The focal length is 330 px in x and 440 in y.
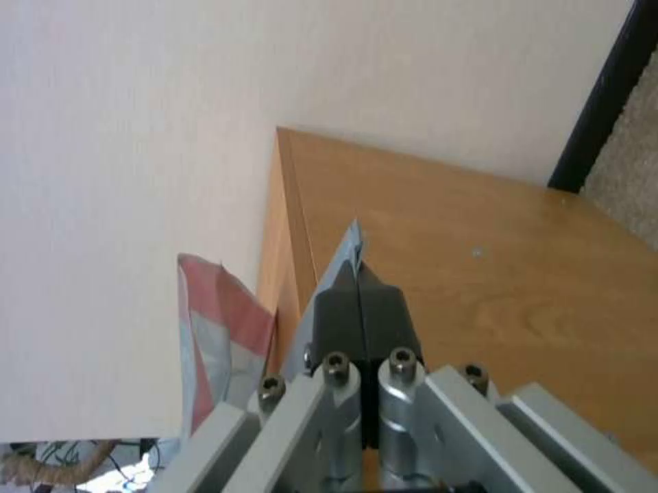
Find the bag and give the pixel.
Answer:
(348,256)

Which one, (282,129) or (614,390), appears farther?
(282,129)

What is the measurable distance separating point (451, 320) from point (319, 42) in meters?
0.250

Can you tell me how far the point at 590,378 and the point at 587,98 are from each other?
0.378 meters

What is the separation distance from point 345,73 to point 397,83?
0.064 metres

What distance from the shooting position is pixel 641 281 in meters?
0.321

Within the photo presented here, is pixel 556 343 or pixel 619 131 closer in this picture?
pixel 556 343

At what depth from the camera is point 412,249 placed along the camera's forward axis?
10.08 inches

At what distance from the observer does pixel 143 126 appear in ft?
1.094

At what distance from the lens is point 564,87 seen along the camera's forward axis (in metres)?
0.433

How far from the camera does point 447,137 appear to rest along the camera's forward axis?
0.420 meters

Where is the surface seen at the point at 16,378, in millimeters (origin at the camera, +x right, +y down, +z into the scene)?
(-407, 128, 419)

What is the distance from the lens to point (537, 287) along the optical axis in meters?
0.263

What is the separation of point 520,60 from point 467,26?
0.287 ft

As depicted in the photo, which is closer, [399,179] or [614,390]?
[614,390]

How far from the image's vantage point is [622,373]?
0.700 ft

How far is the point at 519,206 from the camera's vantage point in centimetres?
38.6

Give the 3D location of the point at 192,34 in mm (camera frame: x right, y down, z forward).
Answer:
(-131, -151, 311)
